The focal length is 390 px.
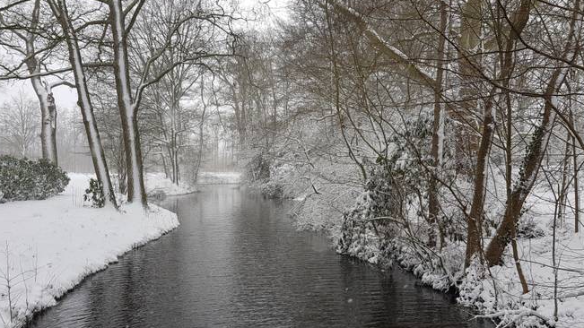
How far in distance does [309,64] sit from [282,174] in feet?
34.7

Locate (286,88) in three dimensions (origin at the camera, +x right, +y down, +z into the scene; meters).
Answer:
(-0.34, -4.81, 25.06)

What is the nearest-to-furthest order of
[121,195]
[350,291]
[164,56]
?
[350,291], [121,195], [164,56]

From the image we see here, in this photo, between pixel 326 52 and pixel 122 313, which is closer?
pixel 122 313

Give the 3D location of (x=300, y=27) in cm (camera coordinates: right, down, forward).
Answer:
(29, -486, 1407)

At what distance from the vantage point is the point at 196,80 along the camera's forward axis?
101ft

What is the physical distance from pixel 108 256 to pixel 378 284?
252 inches

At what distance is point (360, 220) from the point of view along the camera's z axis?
9697 mm

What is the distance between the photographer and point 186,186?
107 feet

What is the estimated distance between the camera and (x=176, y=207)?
2159 cm

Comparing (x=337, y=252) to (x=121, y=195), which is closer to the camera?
(x=337, y=252)

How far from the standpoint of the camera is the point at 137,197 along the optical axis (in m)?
14.6

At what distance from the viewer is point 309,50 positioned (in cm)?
1209

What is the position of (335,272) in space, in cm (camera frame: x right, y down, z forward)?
(97, 245, 879)

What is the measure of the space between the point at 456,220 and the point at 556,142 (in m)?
4.49

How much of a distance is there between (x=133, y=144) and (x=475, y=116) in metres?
12.0

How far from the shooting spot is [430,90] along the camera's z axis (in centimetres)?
948

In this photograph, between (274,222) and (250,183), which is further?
(250,183)

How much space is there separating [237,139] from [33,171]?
827 inches

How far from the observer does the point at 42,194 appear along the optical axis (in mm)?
14005

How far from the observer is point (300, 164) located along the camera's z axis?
15.9 metres

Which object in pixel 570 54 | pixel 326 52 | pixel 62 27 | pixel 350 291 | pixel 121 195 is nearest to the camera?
pixel 570 54

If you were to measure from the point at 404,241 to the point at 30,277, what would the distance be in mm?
7207
